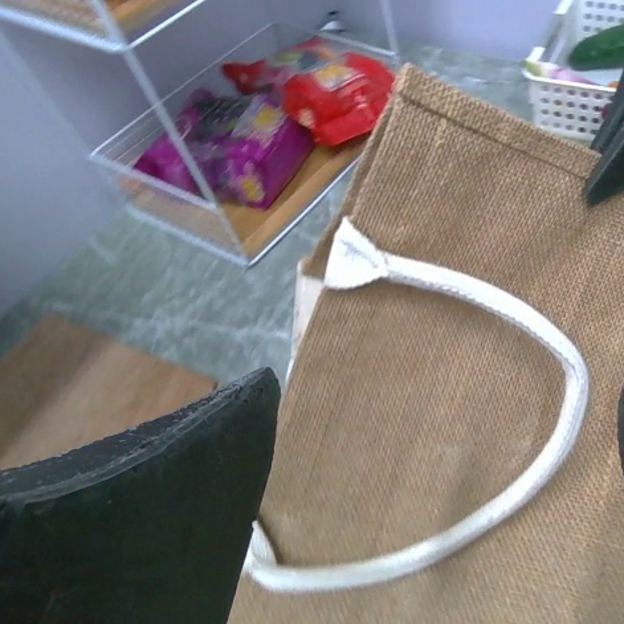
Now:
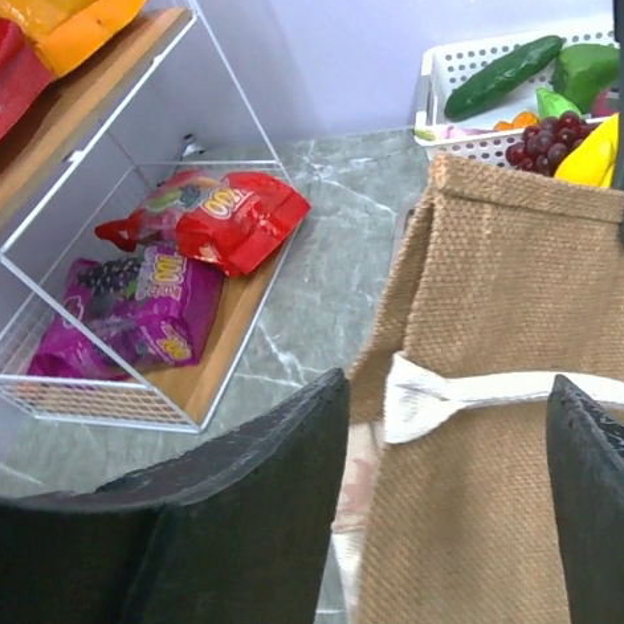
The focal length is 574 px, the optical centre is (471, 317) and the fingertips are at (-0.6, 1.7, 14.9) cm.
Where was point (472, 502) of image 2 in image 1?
[395, 371]
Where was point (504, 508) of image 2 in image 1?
[422, 388]
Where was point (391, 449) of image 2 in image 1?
[328, 293]
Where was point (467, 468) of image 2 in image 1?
[396, 340]
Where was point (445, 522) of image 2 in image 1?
[368, 376]
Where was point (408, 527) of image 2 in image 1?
[334, 366]
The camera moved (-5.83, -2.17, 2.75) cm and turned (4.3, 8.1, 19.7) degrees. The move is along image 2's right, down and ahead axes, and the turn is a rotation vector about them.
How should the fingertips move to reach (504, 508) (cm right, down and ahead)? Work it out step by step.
In image 1: (422, 388)
Lens distortion: small
Corrected for the turn = (422, 388) rotated by (-4.3, -8.1, -19.7) degrees = (375, 460)
Shift in x = 375 - 504 = -129 px
Pixels from centre = 375 - 471 = -96 px
Depth = (focal length * move right - pixels from centre * move ahead) / shift = (574 * (-5.83) - (-96) * 2.75) / (-129) = (-3346.42 - (-264)) / (-129) = -3082.42 / (-129) = 23.9 cm
Right of the camera = (x - centre x) * depth / focal length = (504 - 471) * 23.9 / 574 = 1.4 cm
Down from the camera = (y - centre y) * depth / focal length = (508 - 317) * 23.9 / 574 = 8.0 cm
Offset = (right, down, depth) - fingertips = (1.4, 8.0, 23.9) - (-0.6, 1.7, 14.9) = (2.0, 6.3, 9.0) cm
Would closing now pinch that exact spot? no
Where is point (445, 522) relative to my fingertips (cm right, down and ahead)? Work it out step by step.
In image 1: (368, 376)
Lens distortion: small
Corrected for the turn = (368, 376) rotated by (-4.3, -8.1, -19.7) degrees = (316, 469)
Shift in x = 316 - 445 = -129 px
Pixels from centre = 316 - 471 = -155 px
Depth = (focal length * move right - pixels from centre * move ahead) / shift = (574 * (-5.83) - (-155) * 2.75) / (-129) = (-3346.42 - (-426.25)) / (-129) = -2920.17 / (-129) = 22.6 cm
Right of the camera = (x - centre x) * depth / focal length = (445 - 471) * 22.6 / 574 = -1.0 cm
Down from the camera = (y - centre y) * depth / focal length = (522 - 317) * 22.6 / 574 = 8.1 cm
Offset = (right, down, depth) - fingertips = (-1.0, 8.1, 22.6) - (-0.6, 1.7, 14.9) = (-0.4, 6.4, 7.7) cm
Would closing now pinch that exact spot? no
